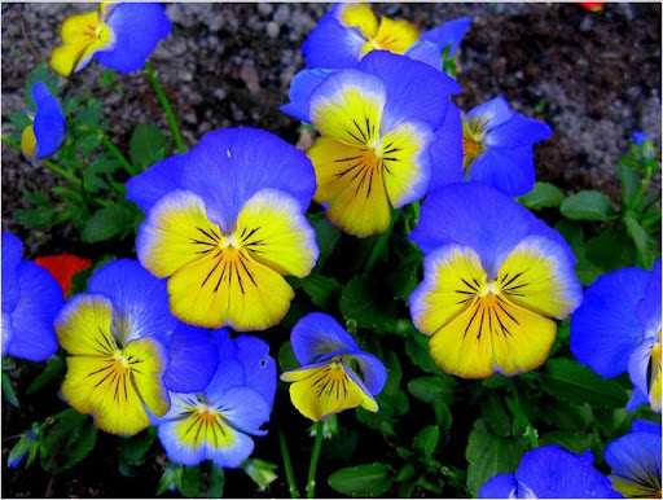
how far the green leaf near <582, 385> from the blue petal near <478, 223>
96 millimetres.

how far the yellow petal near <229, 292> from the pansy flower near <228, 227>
18 millimetres.

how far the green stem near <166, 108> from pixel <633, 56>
237 millimetres.

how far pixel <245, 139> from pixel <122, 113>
198 millimetres.

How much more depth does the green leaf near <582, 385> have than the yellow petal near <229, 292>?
66 millimetres.

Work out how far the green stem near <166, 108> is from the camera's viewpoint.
435 millimetres.

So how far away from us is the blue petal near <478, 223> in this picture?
334 millimetres.

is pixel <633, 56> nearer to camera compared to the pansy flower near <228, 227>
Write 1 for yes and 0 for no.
0

